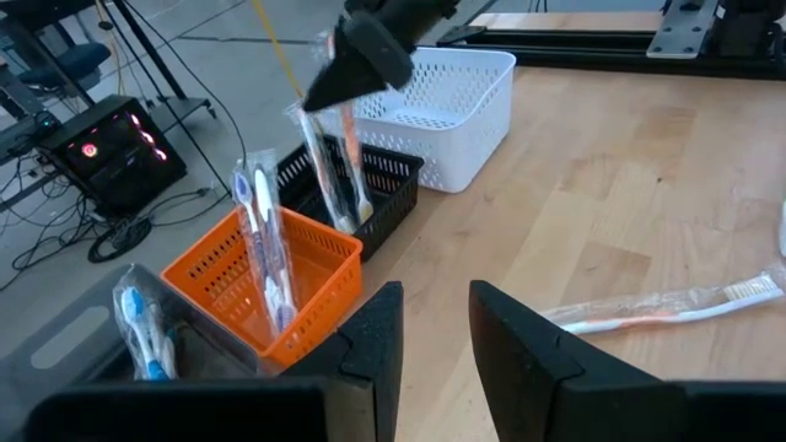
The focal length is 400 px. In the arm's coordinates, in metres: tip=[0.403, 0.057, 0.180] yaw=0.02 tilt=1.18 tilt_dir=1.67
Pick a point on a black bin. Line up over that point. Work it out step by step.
Black bin: pixel (382, 184)
Where the gripper would land: below the picture
Offset right in the picture ≈ -0.057 m
Offset up in the picture ≈ 0.269 m
Picture right, in the arm's axes = (cos(yaw), sin(yaw)) = (cos(0.02), sin(0.02)) = (1.000, 0.020)
Picture up, in the arm's axes = (-sin(yaw), cos(yaw)) = (-0.020, 1.000)
Move = offset right * picture right + offset up * picture up = -0.057 * (1.000, 0.020) + 0.269 * (-0.020, 1.000) = (-0.062, 0.268) m
New position = tip + move = (0.403, 0.057) + (-0.062, 0.268) = (0.341, 0.325) m
Length of the move = sqrt((-0.062)^2 + 0.268^2) = 0.275 m
Lined up before the move (within 0.02 m)? 0.275 >= 0.02, so no
